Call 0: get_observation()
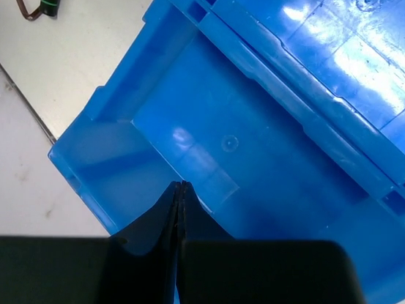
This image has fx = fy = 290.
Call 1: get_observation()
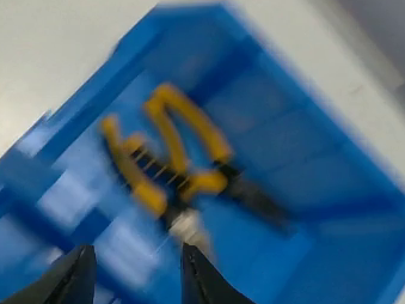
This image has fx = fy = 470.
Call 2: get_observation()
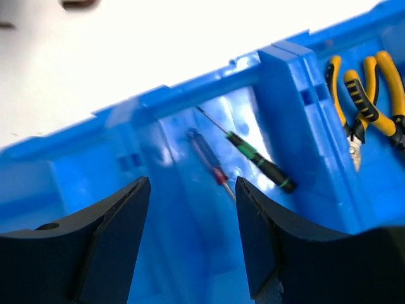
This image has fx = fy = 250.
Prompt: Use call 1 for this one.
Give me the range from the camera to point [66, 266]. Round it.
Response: I'd estimate 12 cm.

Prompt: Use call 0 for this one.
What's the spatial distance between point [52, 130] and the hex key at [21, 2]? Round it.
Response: It comes to 16 cm.

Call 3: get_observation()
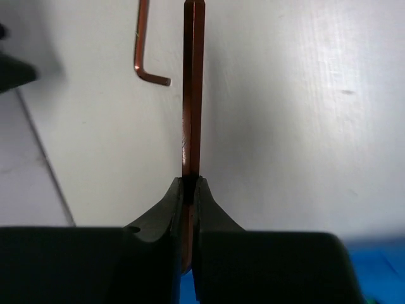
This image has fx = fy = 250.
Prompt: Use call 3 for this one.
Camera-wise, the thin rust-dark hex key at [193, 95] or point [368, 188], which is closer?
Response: That would be the thin rust-dark hex key at [193, 95].

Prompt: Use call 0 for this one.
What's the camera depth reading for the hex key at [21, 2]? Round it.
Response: I'd estimate 35 cm.

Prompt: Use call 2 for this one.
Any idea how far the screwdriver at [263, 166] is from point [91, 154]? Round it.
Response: Looks like 21 cm.

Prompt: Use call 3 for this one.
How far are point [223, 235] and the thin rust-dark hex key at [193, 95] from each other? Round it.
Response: Just about 10 cm.

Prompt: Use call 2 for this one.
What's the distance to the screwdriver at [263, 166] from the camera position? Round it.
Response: Around 28 cm.

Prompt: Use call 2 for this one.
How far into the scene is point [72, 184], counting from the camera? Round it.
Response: 31 cm, roughly.

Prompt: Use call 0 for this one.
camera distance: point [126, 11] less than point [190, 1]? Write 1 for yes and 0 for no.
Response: 0

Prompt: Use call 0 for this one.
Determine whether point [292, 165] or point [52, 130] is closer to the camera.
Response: The nearer one is point [292, 165].

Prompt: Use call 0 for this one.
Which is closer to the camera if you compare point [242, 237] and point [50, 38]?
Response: That's point [242, 237].

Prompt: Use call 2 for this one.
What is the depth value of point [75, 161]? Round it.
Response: Somewhere near 31 cm.

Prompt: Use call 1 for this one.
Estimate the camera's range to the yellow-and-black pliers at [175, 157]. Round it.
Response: 36 cm or so.

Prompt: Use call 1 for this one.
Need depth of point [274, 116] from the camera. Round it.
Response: Close to 33 cm.

